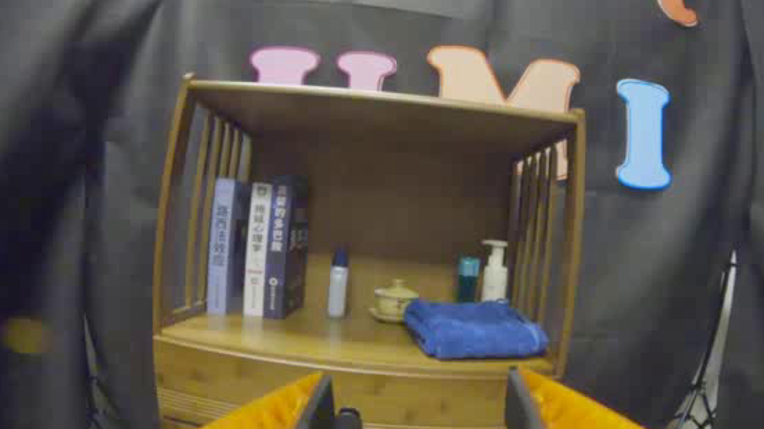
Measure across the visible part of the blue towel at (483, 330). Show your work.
Real size ≈ 19.2 cm
Edges: (409, 329), (542, 331)
Size in pixels = sqrt((542 - 409)^2 + (331 - 329)^2) = 133 px
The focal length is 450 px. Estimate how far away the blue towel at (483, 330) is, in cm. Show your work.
Distance = focal length * real size / size in pixels = 450 * 19.2 / 133 = 65.0 cm
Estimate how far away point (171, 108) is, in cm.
84.8
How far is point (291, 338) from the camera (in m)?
0.62
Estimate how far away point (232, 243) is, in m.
0.71
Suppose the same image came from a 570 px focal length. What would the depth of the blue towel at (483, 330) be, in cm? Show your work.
Distance = focal length * real size / size in pixels = 570 * 19.2 / 133 = 82.3 cm
